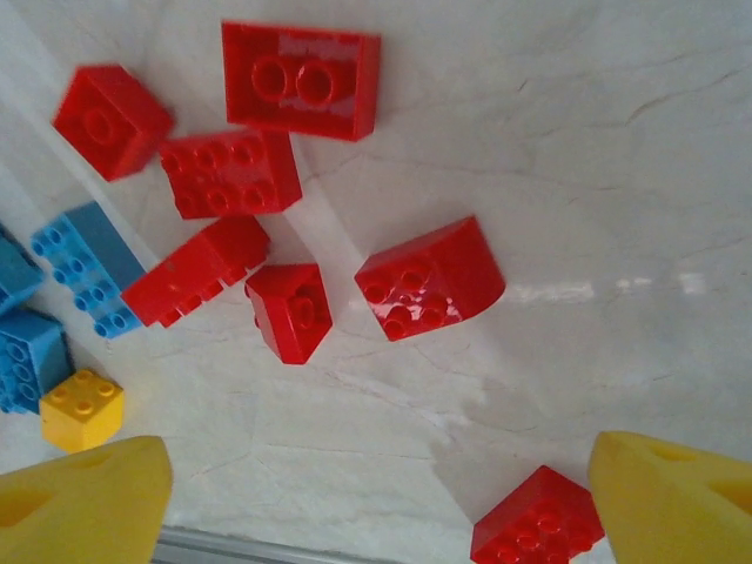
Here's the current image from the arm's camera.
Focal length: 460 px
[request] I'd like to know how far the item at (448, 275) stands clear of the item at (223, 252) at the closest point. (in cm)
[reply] 4.5
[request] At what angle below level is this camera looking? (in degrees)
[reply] 58
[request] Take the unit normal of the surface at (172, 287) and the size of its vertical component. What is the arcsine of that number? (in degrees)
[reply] 89
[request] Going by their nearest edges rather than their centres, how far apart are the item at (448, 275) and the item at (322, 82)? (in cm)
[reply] 4.1
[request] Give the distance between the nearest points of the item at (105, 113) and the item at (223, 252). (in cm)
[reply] 3.6
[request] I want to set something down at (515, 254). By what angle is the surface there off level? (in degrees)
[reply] 0
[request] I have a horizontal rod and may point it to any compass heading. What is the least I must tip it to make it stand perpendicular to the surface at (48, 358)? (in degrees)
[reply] 2
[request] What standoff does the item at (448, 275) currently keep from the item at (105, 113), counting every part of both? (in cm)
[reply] 9.5
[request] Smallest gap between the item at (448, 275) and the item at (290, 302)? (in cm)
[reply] 2.5
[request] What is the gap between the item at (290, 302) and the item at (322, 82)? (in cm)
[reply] 5.9
